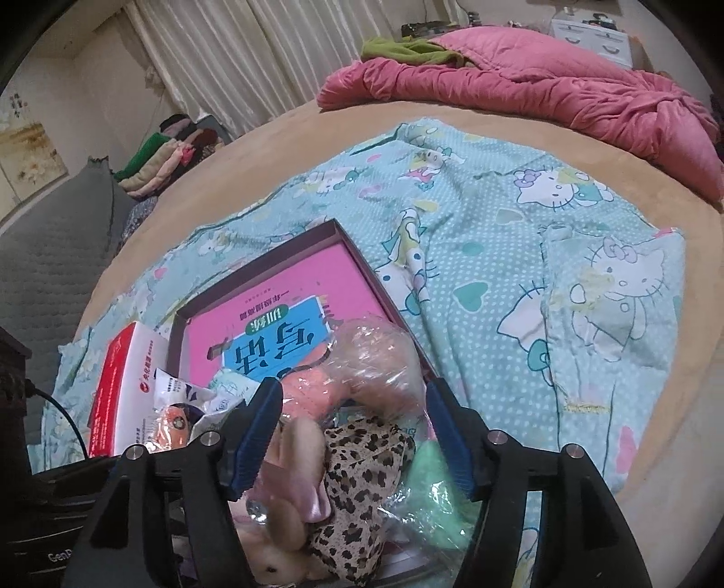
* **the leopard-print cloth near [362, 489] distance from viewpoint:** 103 mm.
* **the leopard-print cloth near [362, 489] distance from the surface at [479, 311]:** 146 mm.
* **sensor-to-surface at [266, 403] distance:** 94 mm.
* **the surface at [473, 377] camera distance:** 166 mm.
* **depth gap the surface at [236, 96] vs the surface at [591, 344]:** 1698 mm.
